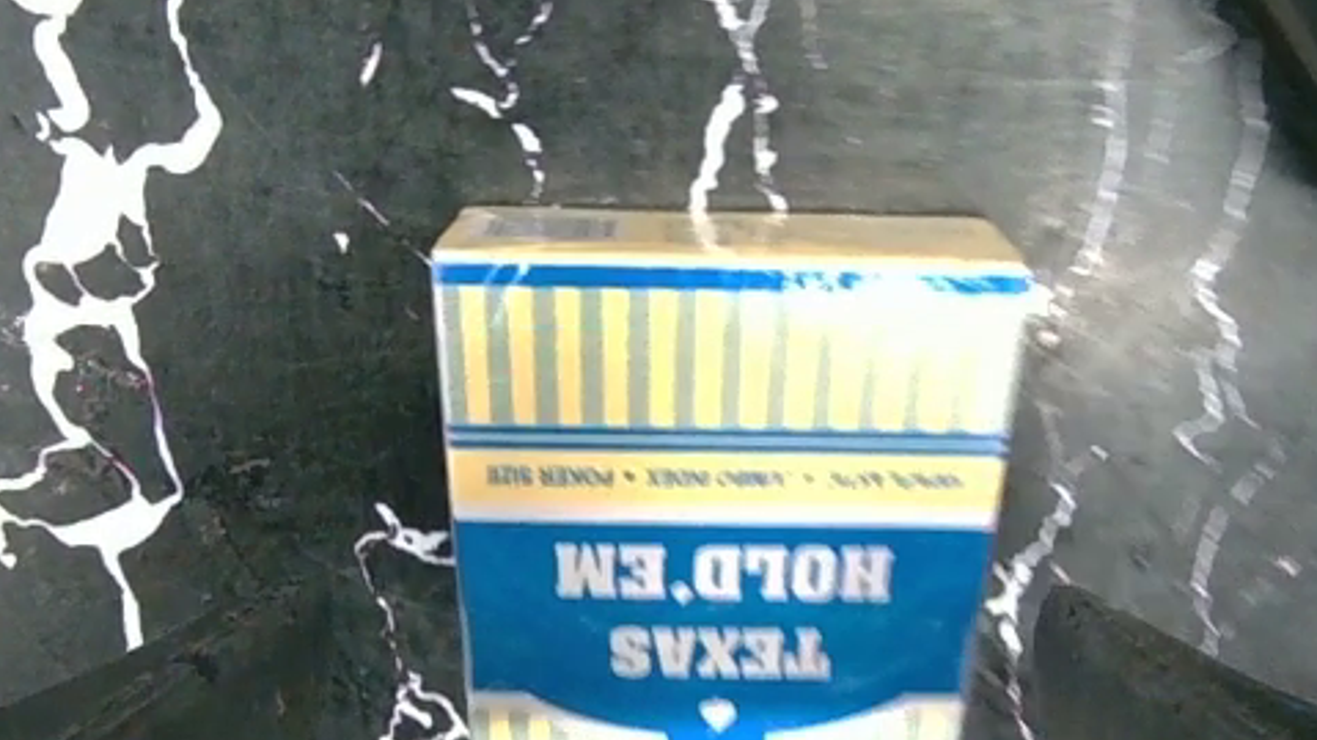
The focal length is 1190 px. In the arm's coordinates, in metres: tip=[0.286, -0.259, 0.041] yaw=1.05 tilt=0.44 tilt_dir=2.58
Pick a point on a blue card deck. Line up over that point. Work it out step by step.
Blue card deck: pixel (729, 543)
Spot straight below the gripper: (677, 609)
Offset right in the image ≈ 0.006 m
Offset up in the image ≈ 0.012 m
Image right, in the arm's axes = (cos(yaw), sin(yaw)) = (cos(1.05), sin(1.05)) = (0.498, 0.867)
Image up, in the arm's axes = (-sin(yaw), cos(yaw)) = (-0.867, 0.498)
Move = offset right * image right + offset up * image up = 0.006 * (0.498, 0.867) + 0.012 * (-0.867, 0.498) = (-0.007, 0.011) m
Target = tip + move = (0.286, -0.259) + (-0.007, 0.011) = (0.279, -0.248) m
Distance to move = sqrt((-0.007)^2 + 0.011^2) = 0.013 m
Lined up already (within 0.02 m)? 0.013 < 0.02, so yes
